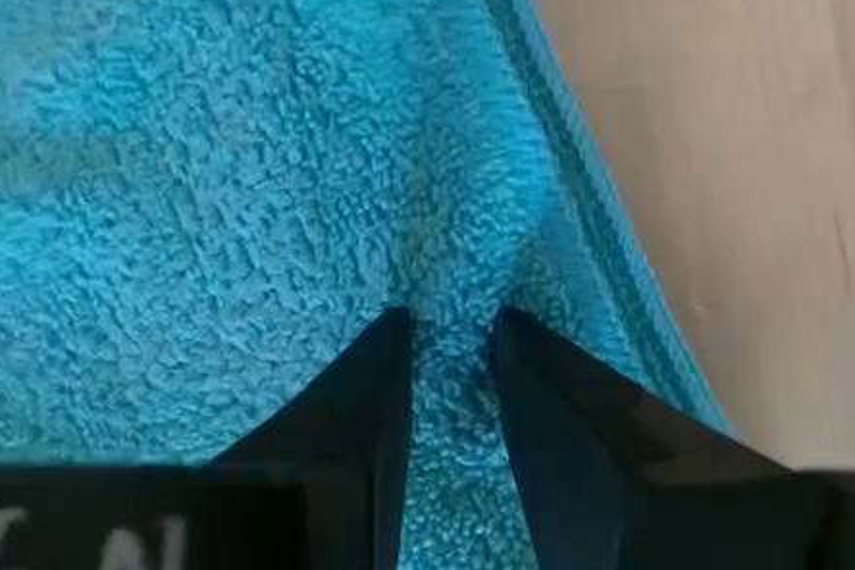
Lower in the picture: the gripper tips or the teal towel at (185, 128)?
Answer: the gripper tips
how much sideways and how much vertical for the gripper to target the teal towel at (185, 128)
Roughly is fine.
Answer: 2in left, 1in up
